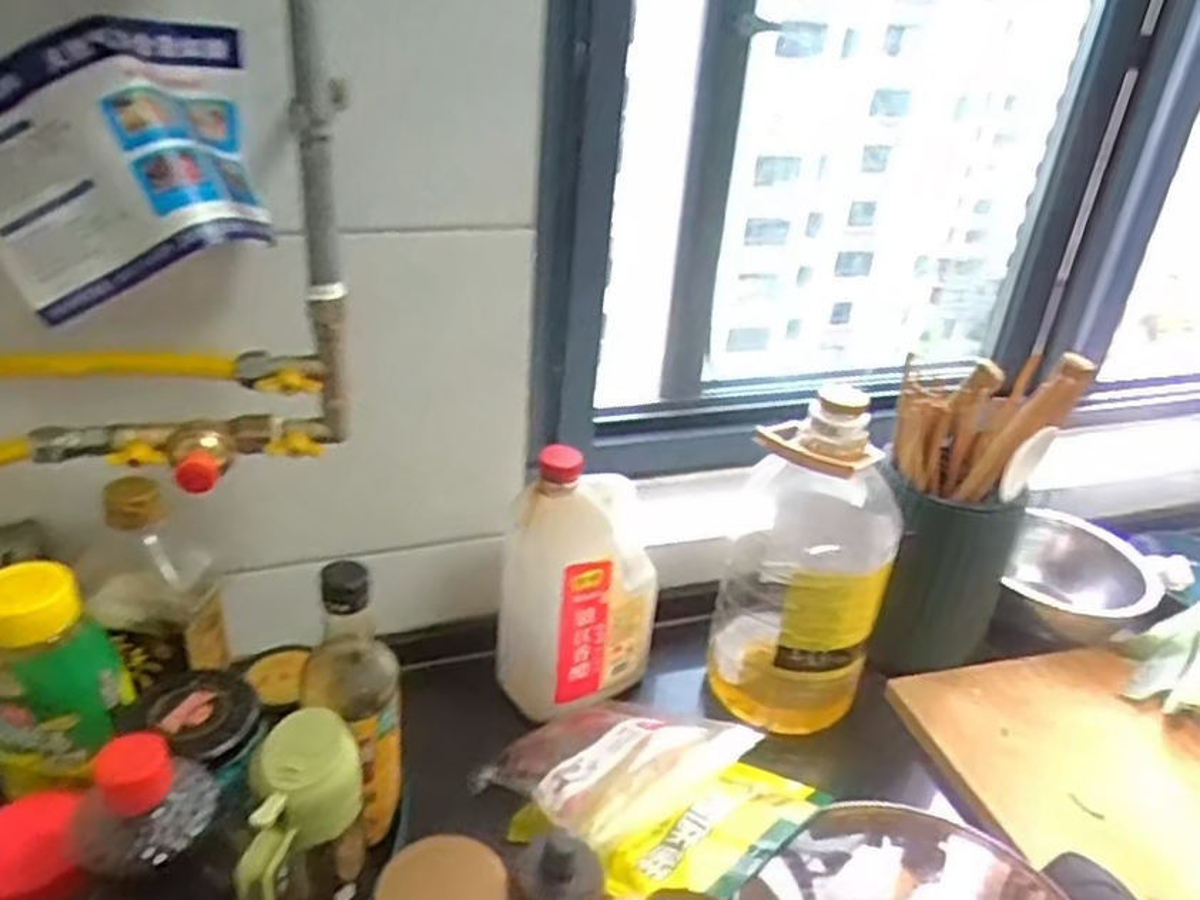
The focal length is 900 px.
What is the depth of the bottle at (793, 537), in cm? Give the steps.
Endpoints: (850, 385), (765, 730)
Real size ≈ 32.9 cm
Size in pixels = √((850 - 765)² + (730 - 385)²) = 355 px
Depth = focal length × real size / size in pixels = 900 × 32.9 / 355 = 83.4 cm
